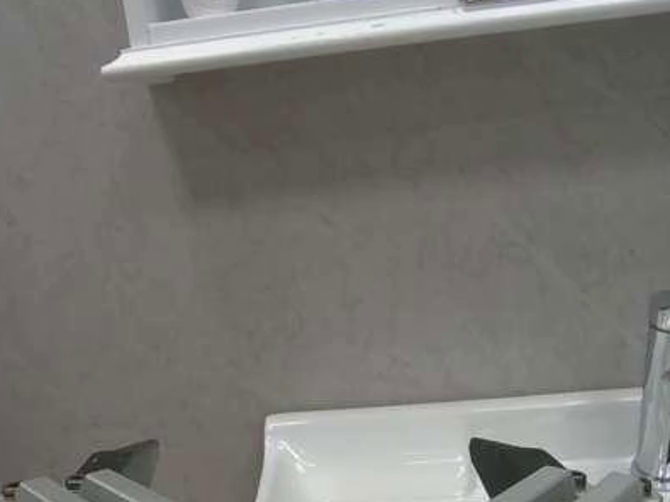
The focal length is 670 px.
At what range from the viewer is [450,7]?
545 millimetres

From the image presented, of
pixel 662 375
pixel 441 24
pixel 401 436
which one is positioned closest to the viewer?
pixel 441 24

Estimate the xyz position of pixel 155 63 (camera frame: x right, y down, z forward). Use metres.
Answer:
(-0.145, -0.150, 0.535)

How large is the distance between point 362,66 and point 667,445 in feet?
1.524

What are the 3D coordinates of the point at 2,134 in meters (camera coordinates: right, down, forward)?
(-0.347, -0.122, 0.676)

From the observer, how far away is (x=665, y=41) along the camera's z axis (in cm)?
64.7

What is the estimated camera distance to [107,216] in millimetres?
691

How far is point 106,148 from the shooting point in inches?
26.62

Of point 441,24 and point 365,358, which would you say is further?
point 365,358

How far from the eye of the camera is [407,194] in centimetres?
68.0

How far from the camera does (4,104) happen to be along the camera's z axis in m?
0.670

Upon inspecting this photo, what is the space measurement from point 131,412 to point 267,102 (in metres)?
0.378

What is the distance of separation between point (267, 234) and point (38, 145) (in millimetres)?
256

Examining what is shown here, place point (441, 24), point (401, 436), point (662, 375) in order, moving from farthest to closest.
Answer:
point (401, 436)
point (662, 375)
point (441, 24)

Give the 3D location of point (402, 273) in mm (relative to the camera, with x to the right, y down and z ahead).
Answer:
(69, 24, 697)

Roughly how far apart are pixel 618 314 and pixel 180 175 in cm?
47.2

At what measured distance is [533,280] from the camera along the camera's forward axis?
697 mm

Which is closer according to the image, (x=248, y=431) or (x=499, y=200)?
(x=499, y=200)

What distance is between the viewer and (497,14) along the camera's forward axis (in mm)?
532

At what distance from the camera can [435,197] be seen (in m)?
0.680

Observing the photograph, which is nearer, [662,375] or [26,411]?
[662,375]

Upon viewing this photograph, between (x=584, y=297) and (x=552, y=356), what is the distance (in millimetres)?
70

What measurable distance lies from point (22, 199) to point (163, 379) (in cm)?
24.7
